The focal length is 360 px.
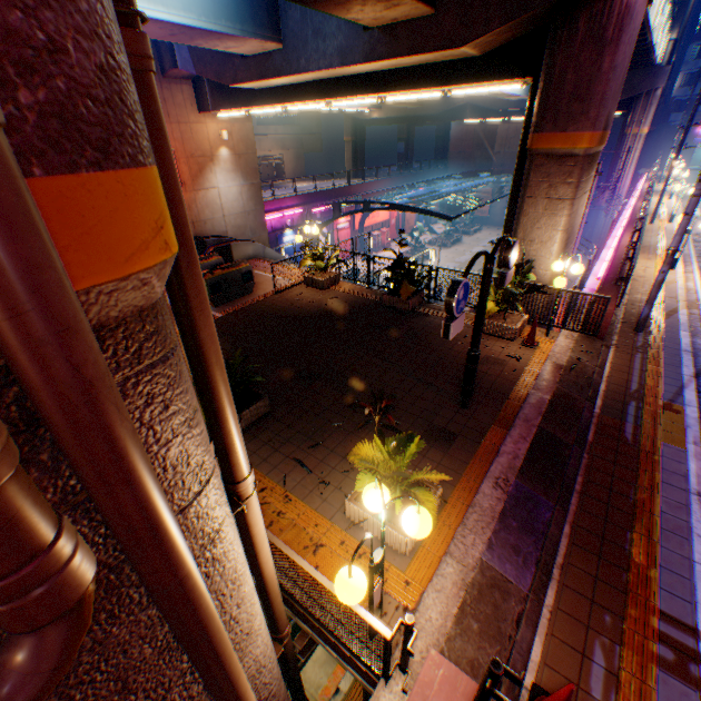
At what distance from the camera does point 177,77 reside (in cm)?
1611

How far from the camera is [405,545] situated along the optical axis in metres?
4.74

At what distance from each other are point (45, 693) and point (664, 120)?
78.3 metres

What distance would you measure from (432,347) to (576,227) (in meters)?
6.58

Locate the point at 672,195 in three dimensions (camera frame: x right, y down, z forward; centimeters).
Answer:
(2835, -1365, 3156)

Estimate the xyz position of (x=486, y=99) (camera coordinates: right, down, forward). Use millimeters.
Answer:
(13584, -25019, 35637)

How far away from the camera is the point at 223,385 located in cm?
229

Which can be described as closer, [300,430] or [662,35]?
[300,430]

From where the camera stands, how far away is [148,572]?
1322 millimetres

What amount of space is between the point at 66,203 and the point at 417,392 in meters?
7.55

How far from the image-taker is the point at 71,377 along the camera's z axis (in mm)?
905

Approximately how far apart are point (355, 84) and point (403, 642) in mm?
14987

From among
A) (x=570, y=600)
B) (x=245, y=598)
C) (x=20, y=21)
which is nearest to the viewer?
(x=20, y=21)

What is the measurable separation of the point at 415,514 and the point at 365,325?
8.07 m

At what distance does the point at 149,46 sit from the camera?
1471 millimetres

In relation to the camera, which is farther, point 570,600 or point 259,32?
point 259,32

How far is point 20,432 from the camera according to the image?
1131 millimetres

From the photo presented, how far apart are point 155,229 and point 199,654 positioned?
1940 mm

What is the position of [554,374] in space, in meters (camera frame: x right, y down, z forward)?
(4.81, 0.57, 8.42)

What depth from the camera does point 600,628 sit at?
4315 millimetres

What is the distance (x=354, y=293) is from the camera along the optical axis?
13245 millimetres

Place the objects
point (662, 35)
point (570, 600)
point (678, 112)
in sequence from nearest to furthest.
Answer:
1. point (570, 600)
2. point (662, 35)
3. point (678, 112)

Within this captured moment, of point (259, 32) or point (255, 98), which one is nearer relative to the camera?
point (259, 32)
